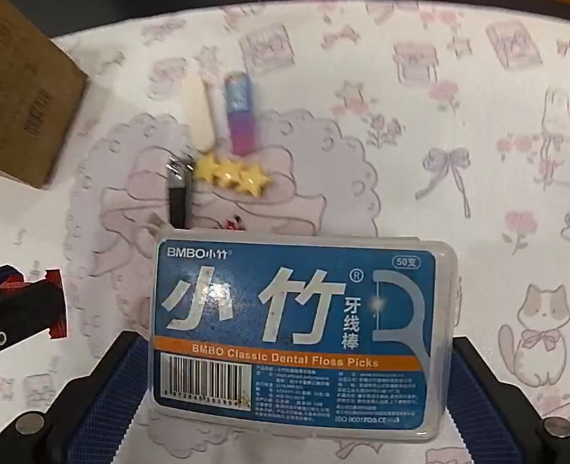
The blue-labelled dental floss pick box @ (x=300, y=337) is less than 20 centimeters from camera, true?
Yes
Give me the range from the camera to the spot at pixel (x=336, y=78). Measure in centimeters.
It's 27.4 centimeters away.
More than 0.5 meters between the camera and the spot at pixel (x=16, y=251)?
No
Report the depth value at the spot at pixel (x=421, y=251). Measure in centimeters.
The camera is 10.2 centimeters from the spot at pixel (x=421, y=251).
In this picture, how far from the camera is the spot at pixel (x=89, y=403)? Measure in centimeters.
Maybe 8.1 centimeters.
